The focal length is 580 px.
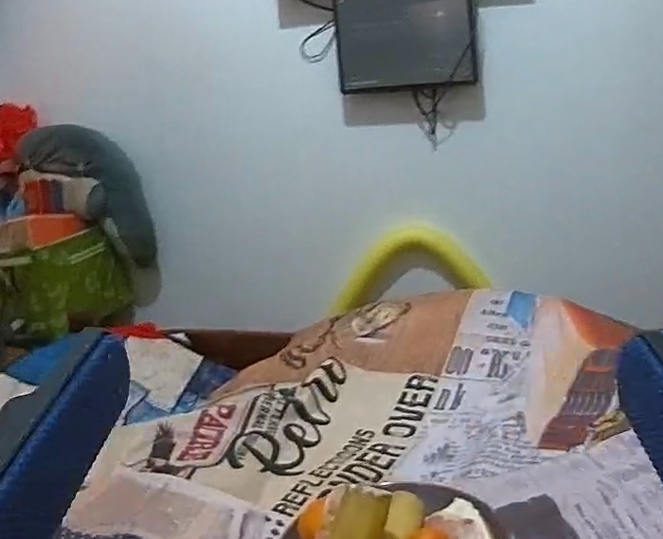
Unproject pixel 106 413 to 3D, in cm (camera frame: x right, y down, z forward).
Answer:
(-4.7, 3.2, 11.6)

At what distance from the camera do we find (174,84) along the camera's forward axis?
1797 millimetres

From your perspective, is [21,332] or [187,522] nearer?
[187,522]

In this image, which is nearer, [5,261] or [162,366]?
[162,366]

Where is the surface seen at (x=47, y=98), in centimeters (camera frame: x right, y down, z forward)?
(-106.8, -59.4, 194.0)

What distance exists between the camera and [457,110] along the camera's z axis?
1.60 metres

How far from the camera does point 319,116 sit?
170.9 centimetres

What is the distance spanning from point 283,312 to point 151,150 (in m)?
0.70

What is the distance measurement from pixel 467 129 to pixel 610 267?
60.3cm

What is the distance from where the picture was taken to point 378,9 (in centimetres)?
149.6

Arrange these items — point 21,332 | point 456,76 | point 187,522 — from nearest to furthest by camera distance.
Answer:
point 187,522 < point 456,76 < point 21,332

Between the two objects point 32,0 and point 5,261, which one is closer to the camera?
point 5,261

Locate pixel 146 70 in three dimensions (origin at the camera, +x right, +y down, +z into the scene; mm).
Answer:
(-627, -642, 1809)

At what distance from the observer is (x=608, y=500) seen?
1.558 ft

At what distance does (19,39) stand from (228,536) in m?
2.11

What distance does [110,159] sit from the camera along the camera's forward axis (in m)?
1.79

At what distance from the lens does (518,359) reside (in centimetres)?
79.3

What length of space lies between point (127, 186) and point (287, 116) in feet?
1.90

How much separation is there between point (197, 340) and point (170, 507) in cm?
79.6

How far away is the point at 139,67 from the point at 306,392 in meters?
1.47

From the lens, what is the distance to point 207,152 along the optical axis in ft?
6.01

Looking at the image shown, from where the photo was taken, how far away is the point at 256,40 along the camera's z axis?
1690 mm

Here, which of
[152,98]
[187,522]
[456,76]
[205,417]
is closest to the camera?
[187,522]
